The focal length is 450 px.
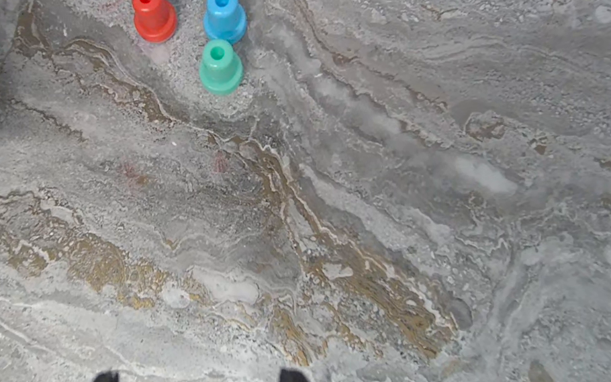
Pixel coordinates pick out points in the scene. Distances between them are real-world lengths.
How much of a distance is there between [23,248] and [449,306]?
0.800 feet

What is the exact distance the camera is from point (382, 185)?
27.5 cm

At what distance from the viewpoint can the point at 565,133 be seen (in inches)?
11.36

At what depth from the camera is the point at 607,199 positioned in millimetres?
287

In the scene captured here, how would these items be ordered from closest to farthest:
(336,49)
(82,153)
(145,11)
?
1. (145,11)
2. (82,153)
3. (336,49)

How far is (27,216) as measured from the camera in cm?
24.8

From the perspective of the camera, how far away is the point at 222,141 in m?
0.266

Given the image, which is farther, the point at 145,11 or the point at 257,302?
the point at 257,302

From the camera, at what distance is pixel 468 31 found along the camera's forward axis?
0.948ft

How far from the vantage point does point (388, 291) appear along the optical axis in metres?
0.270

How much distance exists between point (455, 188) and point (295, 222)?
91mm

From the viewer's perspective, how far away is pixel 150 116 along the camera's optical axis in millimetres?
262

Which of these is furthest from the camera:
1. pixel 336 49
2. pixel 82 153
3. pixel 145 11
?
pixel 336 49

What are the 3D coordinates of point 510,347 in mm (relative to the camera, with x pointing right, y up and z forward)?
(101, -74, 274)

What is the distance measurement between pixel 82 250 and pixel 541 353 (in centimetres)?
25.3

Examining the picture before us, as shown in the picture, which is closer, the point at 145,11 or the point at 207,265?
the point at 145,11

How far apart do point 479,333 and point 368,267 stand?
0.063m

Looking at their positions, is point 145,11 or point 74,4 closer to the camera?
point 145,11

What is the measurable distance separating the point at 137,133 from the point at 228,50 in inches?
2.98

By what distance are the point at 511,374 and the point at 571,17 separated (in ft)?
0.622

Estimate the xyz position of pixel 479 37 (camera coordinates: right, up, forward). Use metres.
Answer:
(0.098, 0.086, 0.289)

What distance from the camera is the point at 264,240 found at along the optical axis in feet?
0.866

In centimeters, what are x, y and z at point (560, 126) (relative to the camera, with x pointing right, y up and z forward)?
(13.7, 3.6, 28.9)
